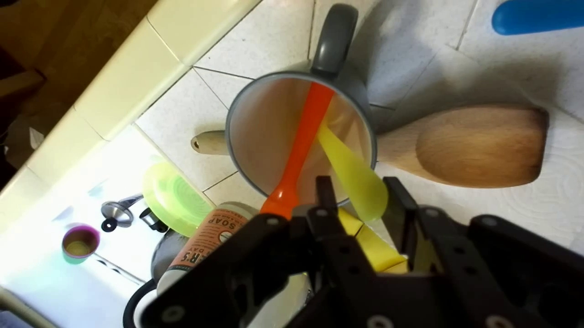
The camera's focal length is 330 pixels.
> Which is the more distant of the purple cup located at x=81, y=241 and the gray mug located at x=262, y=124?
I'd go with the purple cup.
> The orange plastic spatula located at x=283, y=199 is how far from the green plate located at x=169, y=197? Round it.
Close to 44 centimetres.
